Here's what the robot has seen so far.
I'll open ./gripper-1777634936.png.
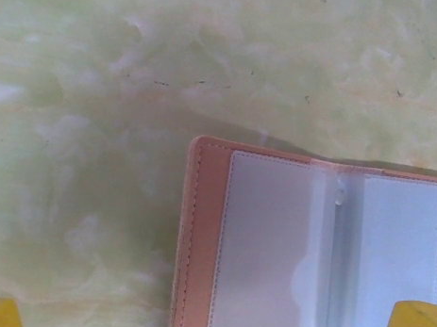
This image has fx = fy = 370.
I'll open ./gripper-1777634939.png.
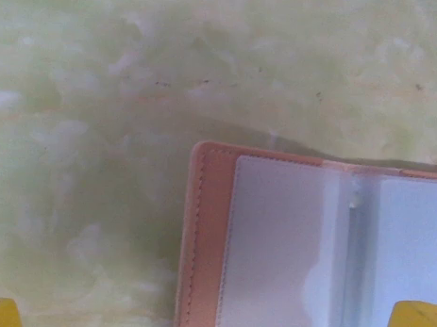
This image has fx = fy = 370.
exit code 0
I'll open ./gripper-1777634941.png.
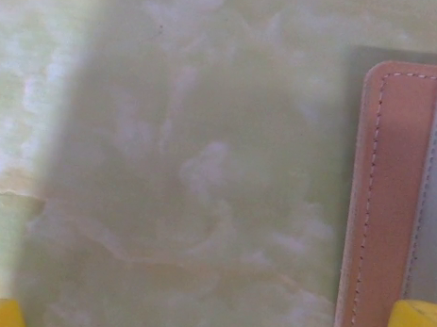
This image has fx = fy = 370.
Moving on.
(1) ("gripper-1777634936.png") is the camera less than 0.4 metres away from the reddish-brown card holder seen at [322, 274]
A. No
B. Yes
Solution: B
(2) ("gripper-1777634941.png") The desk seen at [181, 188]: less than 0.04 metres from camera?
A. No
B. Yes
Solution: A
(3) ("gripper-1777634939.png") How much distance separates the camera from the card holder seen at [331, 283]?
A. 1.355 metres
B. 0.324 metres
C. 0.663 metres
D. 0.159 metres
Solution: D
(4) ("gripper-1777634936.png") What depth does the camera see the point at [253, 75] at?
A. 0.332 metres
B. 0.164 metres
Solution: B
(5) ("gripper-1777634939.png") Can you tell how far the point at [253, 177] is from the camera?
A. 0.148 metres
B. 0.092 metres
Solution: A
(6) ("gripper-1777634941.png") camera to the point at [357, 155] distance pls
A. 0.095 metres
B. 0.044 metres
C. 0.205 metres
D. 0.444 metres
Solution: A
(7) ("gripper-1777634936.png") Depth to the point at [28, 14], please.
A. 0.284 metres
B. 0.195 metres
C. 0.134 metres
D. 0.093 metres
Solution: C
